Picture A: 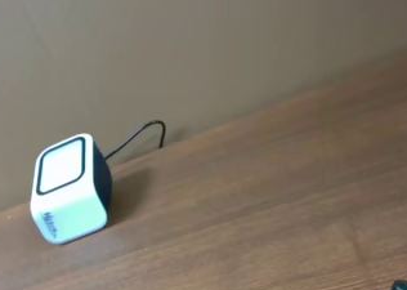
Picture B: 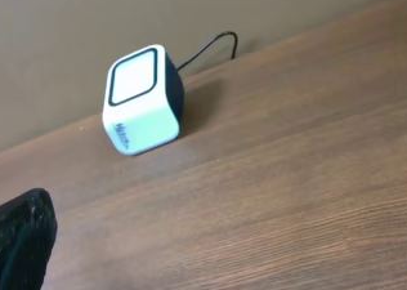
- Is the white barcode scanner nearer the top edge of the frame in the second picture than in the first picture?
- yes
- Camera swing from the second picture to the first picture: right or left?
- right
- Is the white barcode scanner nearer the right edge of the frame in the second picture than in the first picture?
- yes
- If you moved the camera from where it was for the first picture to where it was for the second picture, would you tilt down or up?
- down
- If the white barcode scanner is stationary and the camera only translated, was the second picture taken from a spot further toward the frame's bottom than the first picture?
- yes
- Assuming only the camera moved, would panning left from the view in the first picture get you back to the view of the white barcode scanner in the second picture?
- yes
